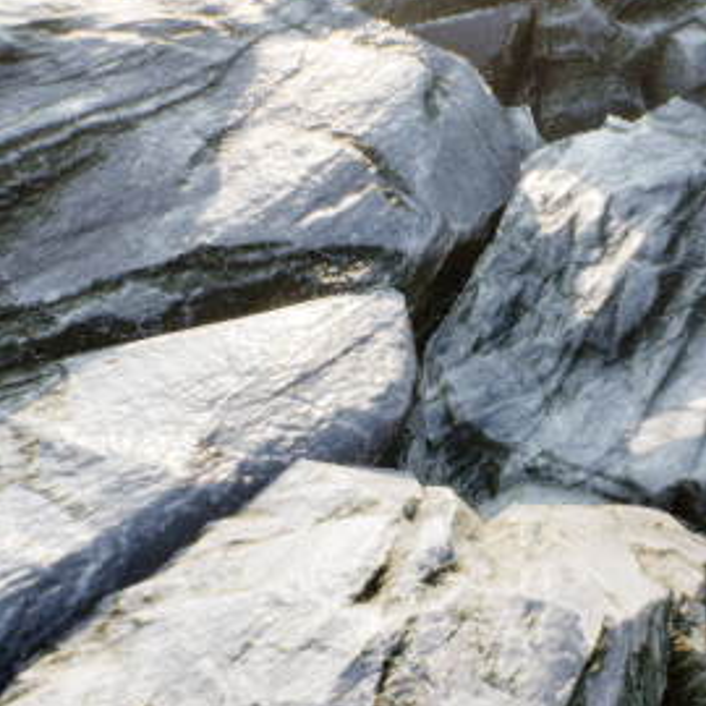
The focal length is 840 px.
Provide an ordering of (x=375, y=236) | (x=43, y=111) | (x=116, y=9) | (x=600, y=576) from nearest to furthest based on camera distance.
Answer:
(x=600, y=576)
(x=375, y=236)
(x=43, y=111)
(x=116, y=9)

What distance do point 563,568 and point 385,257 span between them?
4.75 m

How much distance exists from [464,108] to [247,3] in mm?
3950

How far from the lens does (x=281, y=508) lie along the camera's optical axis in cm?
592

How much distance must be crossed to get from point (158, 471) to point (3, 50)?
7.21m

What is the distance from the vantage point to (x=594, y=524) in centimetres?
644

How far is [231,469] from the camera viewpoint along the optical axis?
6.42 m

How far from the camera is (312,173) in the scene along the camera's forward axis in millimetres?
9811

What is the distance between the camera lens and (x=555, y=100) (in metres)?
15.4

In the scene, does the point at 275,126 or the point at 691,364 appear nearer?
the point at 691,364

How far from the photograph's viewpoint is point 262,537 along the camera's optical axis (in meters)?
5.61

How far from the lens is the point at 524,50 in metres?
16.2

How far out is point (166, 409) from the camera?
7.25 meters

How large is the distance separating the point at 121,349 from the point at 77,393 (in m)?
0.70

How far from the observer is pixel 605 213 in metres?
9.98

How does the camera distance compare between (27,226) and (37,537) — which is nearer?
(37,537)

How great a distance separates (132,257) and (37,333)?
3.83 feet

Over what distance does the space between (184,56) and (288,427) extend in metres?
7.05

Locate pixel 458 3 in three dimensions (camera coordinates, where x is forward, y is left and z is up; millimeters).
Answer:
(16875, -2247, 7238)

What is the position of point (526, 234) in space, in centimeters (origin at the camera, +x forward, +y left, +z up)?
(1038, -225, 153)

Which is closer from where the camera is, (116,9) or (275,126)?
(275,126)

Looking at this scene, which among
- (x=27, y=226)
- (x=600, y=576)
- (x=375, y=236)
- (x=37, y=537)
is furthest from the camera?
(x=27, y=226)

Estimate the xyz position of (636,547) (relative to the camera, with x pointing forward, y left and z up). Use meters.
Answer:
(5.95, -2.10, -1.43)
